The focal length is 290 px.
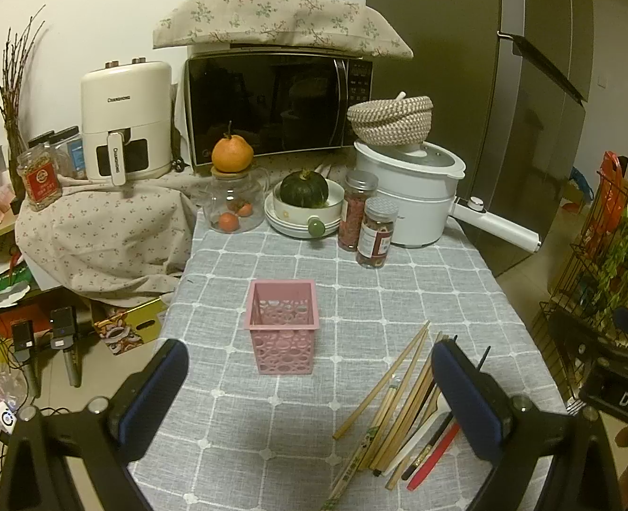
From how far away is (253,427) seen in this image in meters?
0.28

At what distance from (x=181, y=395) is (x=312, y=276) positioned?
288 millimetres

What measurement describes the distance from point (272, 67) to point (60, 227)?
0.60m

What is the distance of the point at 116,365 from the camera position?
62.0 centimetres

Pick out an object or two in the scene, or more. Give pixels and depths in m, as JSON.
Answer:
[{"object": "chopsticks", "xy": [387, 403], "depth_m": 0.308}, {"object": "pink holder", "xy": [282, 326], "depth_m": 0.285}]

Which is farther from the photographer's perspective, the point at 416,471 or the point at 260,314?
the point at 260,314

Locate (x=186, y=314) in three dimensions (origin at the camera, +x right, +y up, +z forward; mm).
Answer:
(-192, -88, 402)

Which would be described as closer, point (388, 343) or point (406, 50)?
point (388, 343)

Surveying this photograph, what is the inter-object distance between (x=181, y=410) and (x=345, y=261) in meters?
0.37

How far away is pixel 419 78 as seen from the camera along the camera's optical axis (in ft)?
2.28

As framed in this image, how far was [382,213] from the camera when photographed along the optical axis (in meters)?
0.45

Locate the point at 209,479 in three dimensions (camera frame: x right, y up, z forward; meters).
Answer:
(-0.108, -0.232, 0.221)

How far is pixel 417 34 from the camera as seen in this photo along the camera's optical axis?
0.63m

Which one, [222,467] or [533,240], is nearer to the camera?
[222,467]

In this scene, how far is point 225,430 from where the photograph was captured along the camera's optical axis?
273mm

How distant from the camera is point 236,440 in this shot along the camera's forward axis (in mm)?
264

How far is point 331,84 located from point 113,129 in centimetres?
50.6

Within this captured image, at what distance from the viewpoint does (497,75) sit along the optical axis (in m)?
0.48
